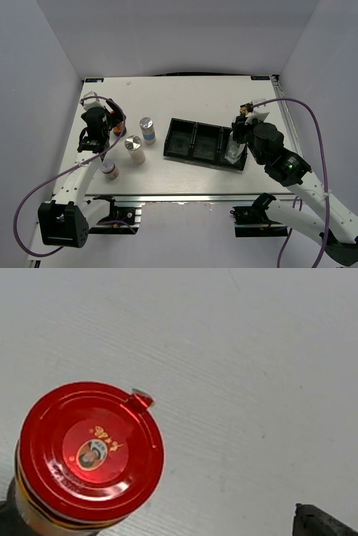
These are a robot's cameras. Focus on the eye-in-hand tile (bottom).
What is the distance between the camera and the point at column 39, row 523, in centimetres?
about 25.2 cm
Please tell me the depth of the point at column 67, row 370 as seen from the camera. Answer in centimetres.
about 37.9 cm
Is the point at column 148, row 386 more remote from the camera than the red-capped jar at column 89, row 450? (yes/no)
yes
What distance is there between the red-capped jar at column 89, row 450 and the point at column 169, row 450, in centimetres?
about 16.9 cm
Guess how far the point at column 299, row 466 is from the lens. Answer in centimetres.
about 42.1 cm
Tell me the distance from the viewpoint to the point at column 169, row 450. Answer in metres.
about 0.383 m
